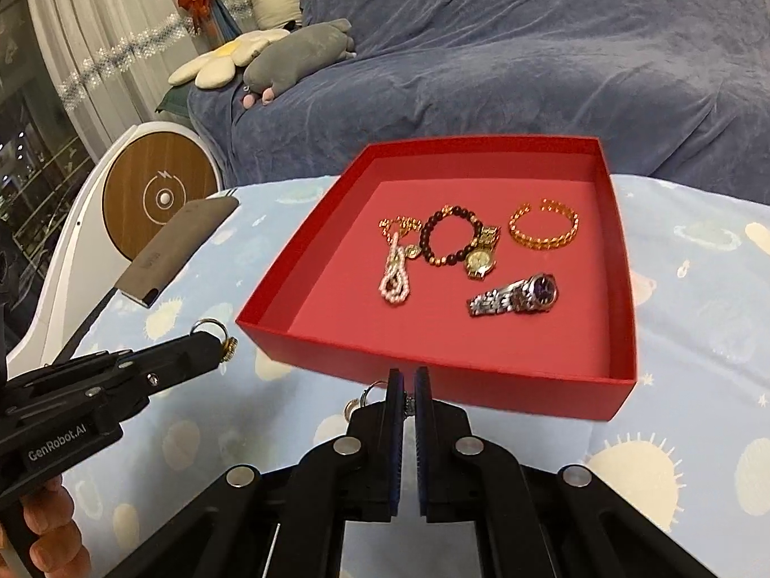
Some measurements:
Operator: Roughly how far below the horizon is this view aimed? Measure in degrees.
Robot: Approximately 45 deg
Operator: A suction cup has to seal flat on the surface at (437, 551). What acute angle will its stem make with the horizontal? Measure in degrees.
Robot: Approximately 90 deg
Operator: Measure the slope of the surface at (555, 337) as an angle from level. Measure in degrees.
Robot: Approximately 1 deg
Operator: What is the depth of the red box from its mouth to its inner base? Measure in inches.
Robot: Approximately 2 in
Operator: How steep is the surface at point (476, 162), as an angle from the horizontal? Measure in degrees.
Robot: Approximately 86 deg
